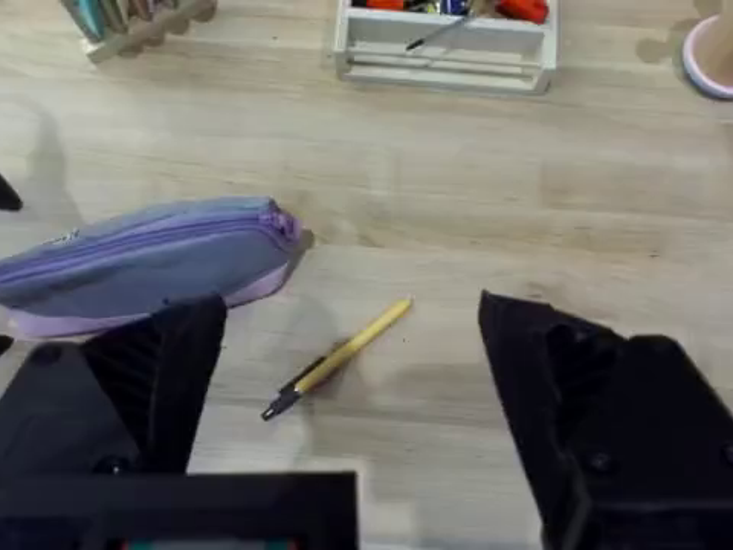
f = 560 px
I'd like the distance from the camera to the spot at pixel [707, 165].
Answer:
Approx. 48.4 cm
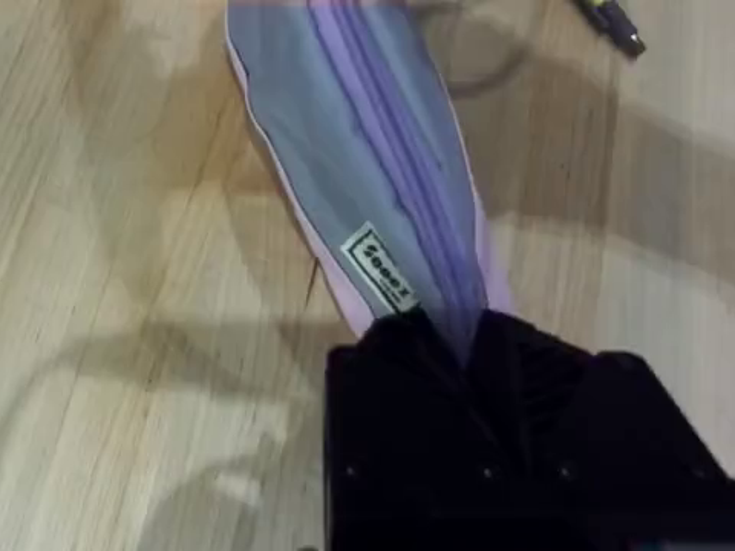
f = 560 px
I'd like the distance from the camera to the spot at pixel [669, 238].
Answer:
Approx. 29.3 cm
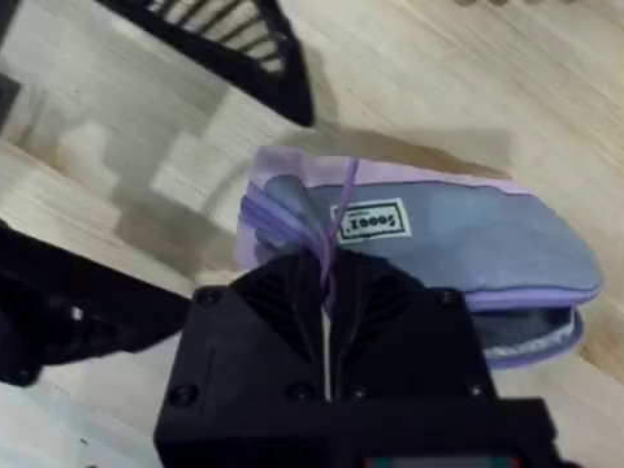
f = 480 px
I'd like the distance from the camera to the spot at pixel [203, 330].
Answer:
Approx. 15.0 cm
